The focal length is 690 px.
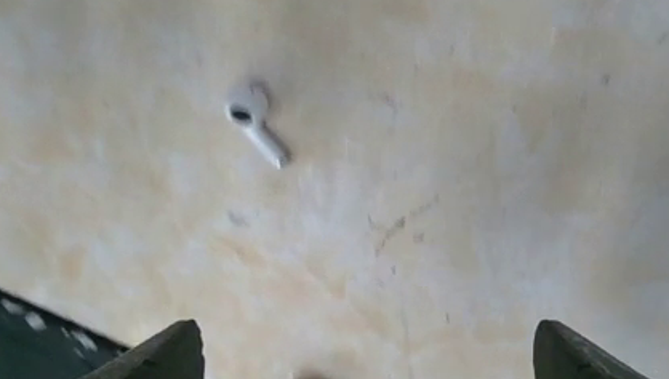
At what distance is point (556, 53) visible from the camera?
19.9 centimetres

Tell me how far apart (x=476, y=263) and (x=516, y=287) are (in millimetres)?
15

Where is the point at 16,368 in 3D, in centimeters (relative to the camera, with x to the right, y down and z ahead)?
(-16.1, 9.2, 35.8)

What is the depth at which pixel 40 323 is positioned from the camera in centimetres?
34.2

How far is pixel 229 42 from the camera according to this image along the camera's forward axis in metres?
0.253

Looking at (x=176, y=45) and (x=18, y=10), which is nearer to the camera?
(x=176, y=45)

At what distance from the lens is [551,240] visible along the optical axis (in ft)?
0.692

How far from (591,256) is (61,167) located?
0.737ft

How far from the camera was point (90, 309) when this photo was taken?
324 mm

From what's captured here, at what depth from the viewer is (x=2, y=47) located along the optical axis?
1.021ft

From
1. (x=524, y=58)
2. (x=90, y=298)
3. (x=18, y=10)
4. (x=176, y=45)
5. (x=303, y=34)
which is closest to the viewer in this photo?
(x=524, y=58)

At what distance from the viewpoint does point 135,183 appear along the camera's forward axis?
29.2 centimetres

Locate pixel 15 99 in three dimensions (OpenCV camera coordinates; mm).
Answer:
(-138, -38, 315)

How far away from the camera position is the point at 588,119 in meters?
0.198

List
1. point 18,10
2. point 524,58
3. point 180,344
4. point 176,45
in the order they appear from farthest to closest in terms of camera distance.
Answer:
point 18,10 > point 176,45 > point 524,58 > point 180,344

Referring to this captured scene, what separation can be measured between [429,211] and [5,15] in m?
0.202

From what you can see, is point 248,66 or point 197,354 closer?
point 197,354

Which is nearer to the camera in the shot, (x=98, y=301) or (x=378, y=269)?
(x=378, y=269)

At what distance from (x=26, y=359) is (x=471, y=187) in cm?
25.3

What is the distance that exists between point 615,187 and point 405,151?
0.068 m

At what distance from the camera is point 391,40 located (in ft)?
0.732

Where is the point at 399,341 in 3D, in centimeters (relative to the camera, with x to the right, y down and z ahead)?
(2.4, 5.5, 24.6)

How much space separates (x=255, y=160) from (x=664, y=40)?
0.144 metres
